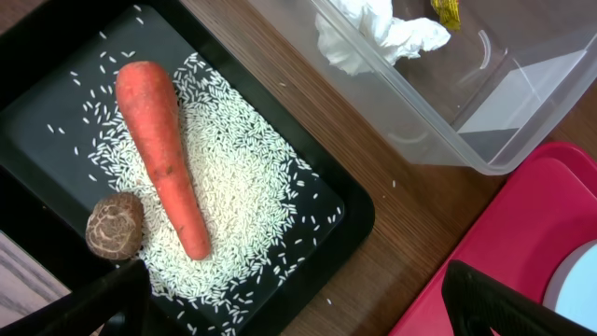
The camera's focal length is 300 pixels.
Input: quick check: the black tray at pixel (x=50, y=42) left or right of the tool tip
Output: left
Input: How far to the left or right of where the gripper is pointing is the white tissue at pixel (x=396, y=36) in m?
Output: 0.077 m right
Input: Determine the axial distance between the fingertips and the black tray at pixel (x=50, y=42). Give it in m.
Output: 0.165 m
